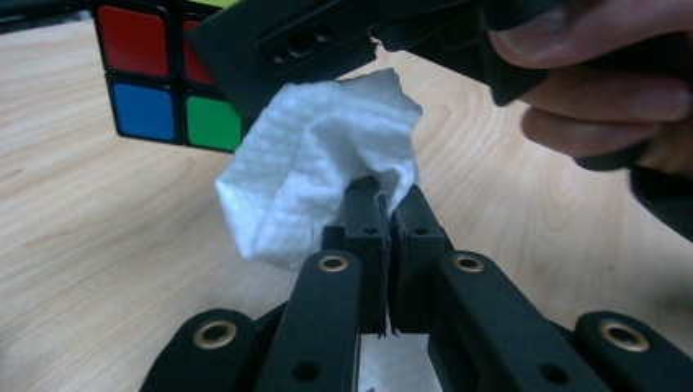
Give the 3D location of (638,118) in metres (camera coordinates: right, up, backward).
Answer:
(0.086, 0.023, -0.103)

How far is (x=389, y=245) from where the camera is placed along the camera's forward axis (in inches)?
3.28

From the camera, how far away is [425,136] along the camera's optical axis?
0.310 metres

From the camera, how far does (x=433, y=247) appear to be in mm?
76

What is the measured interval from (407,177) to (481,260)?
0.105 feet

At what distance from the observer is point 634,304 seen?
0.212 m

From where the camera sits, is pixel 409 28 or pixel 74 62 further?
pixel 74 62

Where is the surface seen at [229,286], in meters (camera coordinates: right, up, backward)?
(-0.059, -0.046, -0.179)

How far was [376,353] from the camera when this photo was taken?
16.6 centimetres

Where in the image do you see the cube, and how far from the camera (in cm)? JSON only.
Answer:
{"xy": [154, 80], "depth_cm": 9.1}

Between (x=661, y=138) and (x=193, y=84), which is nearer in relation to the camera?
(x=193, y=84)

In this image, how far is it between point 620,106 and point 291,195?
98 mm

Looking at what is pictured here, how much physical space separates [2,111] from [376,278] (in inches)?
12.02

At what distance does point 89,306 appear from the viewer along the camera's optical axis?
0.160 m

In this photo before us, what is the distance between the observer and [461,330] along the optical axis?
2.40 inches

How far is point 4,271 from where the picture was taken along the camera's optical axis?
165mm

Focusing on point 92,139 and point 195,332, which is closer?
point 195,332

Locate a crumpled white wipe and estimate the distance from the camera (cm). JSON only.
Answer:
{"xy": [319, 175], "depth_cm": 9.3}

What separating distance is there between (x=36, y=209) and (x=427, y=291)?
21.9 centimetres
